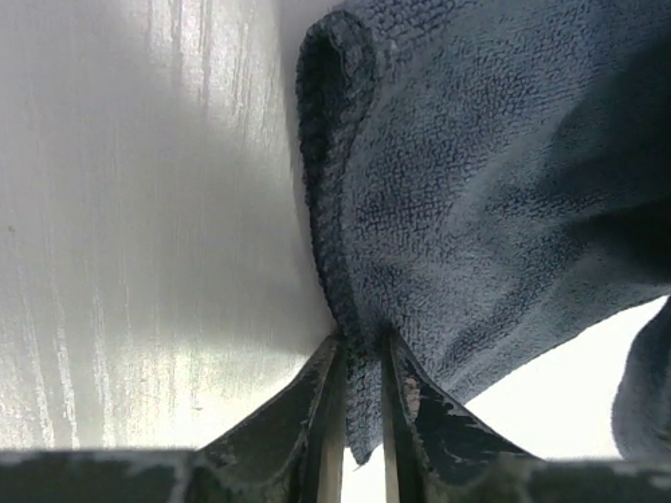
I wonder if pixel [489, 138] is further away from the camera than pixel [545, 319].
1: Yes
2: No
Answer: 2
I want to know how far pixel [536, 165] is from the camera.
1: 4.5 centimetres
2: 6.6 centimetres
3: 14.4 centimetres
4: 9.7 centimetres
Answer: 3
Estimate how far from the lens pixel [160, 125] is.
1: 21.2 centimetres
2: 14.2 centimetres
3: 9.6 centimetres
4: 31.5 centimetres
Answer: 3
distance pixel [387, 279] and pixel [536, 165]
1: 4.9 centimetres
2: 7.8 centimetres
3: 12.6 centimetres
Answer: 1
Find the depth of pixel [132, 413].
1: 12.8 centimetres
2: 5.8 centimetres
3: 28.1 centimetres
Answer: 1
I'm wondering how far pixel [489, 138] is from pixel [545, 319].
1: 13.3 centimetres
2: 4.8 centimetres
3: 2.9 centimetres
4: 8.0 centimetres
Answer: 4
